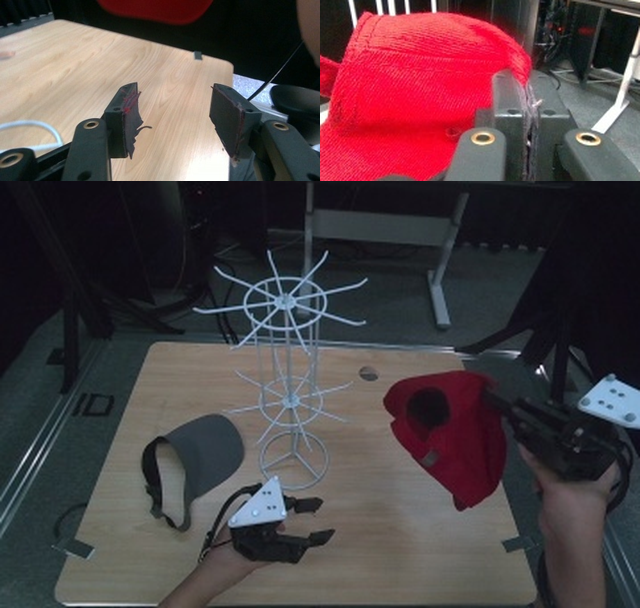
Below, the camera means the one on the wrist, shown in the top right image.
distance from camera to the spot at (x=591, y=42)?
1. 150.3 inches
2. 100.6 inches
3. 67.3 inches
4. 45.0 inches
3. 67.3 inches
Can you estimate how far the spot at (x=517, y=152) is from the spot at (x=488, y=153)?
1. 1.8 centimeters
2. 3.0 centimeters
1. 1.8 centimeters
